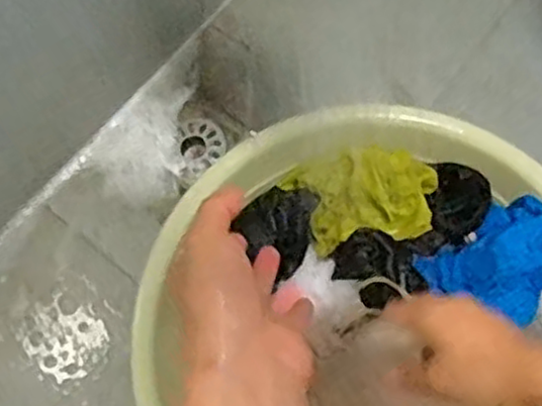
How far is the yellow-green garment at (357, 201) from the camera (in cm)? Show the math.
Edges: (284, 190), (423, 161)
Actual size ≈ 13.3 cm
Apparent size = √((423 - 284)² + (190 - 161)²) = 142 px
Focal length ≈ 730 px
Depth = focal length × actual size / apparent size = 730 × 13.3 / 142 = 68.4 cm
